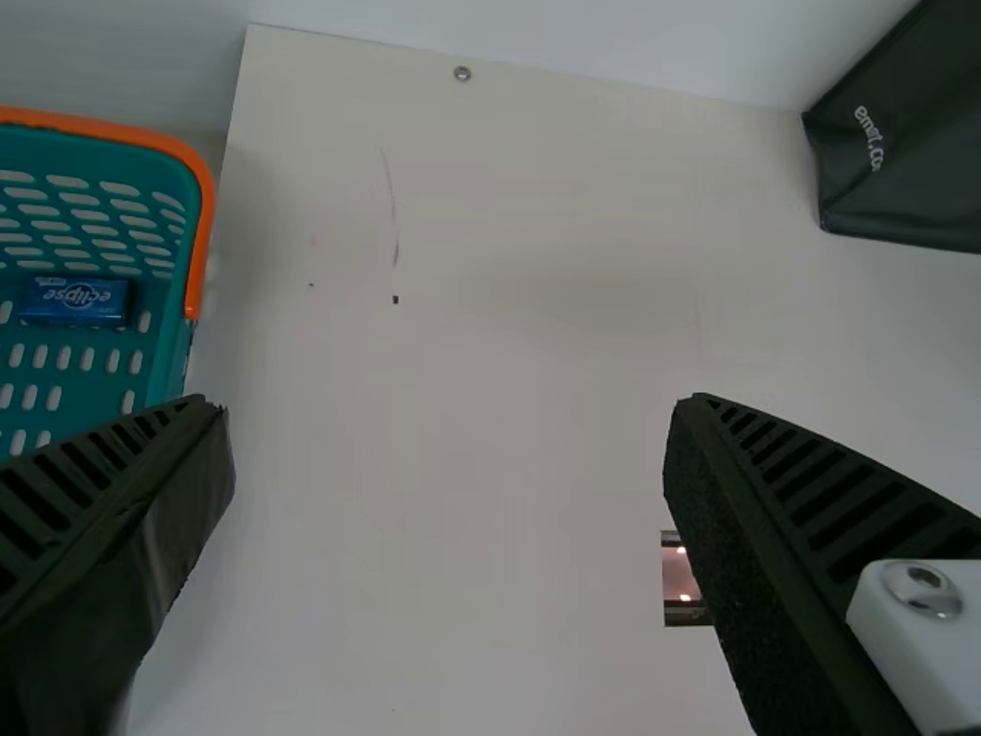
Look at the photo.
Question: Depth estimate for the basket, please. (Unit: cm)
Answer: 37.0 cm

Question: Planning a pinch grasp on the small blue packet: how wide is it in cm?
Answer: 4.2 cm

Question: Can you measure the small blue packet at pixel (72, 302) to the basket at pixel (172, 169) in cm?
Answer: 20.6 cm

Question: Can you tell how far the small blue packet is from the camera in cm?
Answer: 49.2 cm

